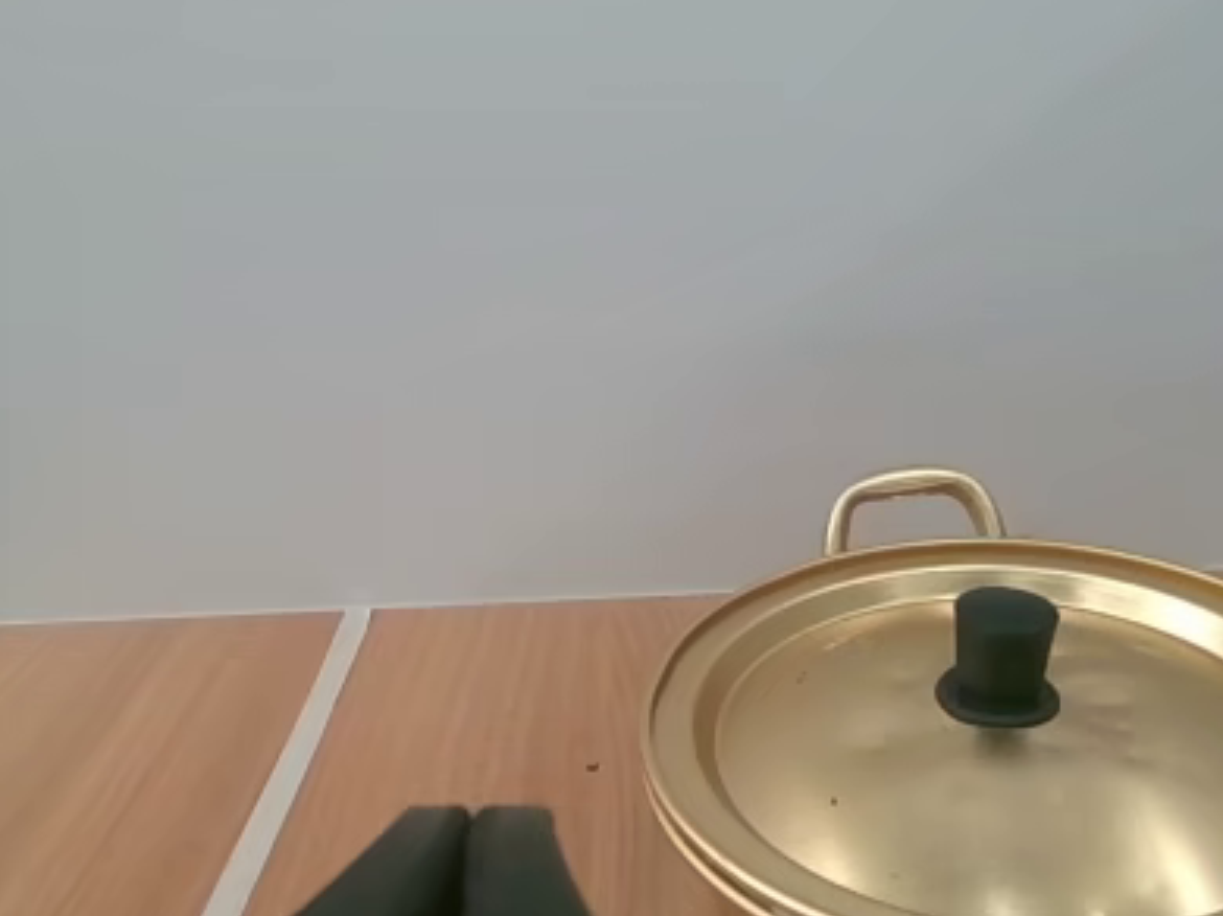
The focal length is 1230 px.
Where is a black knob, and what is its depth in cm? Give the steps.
Pixel: (995, 657)
Edges: (997, 588), (997, 729)
Apparent size = 729 - 588 = 141 px
Physical size ~ 3.1 cm
Depth = focal length * physical size / apparent size = 1230 * 3.1 / 141 = 27.0 cm
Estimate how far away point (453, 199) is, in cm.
43.4
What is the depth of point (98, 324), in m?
0.463
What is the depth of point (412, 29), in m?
0.408
